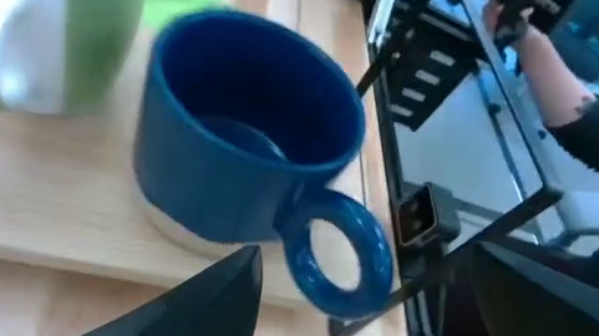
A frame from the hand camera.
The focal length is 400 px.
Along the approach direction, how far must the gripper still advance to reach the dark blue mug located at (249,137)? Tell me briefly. Roughly 16.0 centimeters ahead of the tips.
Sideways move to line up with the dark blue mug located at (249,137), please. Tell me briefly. Something like 6.1 centimeters to the left.
